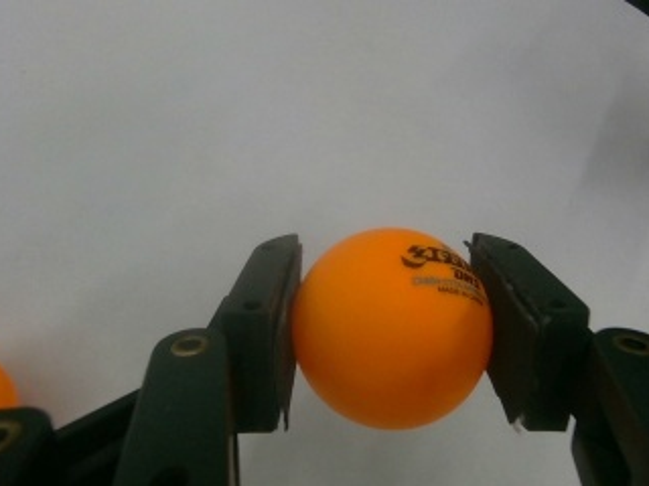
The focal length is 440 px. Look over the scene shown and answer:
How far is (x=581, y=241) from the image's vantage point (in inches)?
8.41

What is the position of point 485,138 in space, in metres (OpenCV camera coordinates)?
(0.087, -0.056, 0.232)

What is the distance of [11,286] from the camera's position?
146 millimetres

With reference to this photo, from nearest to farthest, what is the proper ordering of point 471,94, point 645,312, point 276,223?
point 276,223 < point 645,312 < point 471,94

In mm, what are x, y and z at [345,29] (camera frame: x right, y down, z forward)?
(12, -120, 247)

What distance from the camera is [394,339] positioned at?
6.7 cm

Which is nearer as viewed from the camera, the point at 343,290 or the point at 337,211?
the point at 343,290

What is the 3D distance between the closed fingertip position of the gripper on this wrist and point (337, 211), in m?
0.079

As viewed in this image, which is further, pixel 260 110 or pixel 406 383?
pixel 260 110

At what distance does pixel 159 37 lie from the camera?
212 mm

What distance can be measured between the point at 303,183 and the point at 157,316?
0.263 ft

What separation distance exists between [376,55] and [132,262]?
0.555 ft

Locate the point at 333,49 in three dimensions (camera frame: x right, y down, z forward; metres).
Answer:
(0.005, -0.104, 0.236)

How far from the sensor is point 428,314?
0.224ft

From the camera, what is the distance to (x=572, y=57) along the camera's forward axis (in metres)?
0.290

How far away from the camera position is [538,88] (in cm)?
26.5

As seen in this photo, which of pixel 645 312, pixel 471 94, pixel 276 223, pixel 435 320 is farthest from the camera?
pixel 471 94

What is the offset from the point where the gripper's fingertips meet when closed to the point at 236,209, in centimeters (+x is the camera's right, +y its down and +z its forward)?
(-5.0, -2.1, 6.5)

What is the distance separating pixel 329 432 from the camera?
0.147 meters

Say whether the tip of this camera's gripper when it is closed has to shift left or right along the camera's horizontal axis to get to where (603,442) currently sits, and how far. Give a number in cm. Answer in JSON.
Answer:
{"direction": "right", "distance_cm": 2.3}

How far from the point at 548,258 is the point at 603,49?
7.86 inches

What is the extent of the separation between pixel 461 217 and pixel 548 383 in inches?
5.78

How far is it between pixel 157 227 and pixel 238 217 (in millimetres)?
30

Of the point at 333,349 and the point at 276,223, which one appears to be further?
the point at 276,223

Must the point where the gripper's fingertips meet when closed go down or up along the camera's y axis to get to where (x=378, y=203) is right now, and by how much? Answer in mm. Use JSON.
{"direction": "up", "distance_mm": 25}

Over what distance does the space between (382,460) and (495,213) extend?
12.5cm

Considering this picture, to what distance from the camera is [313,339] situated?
7.5 cm
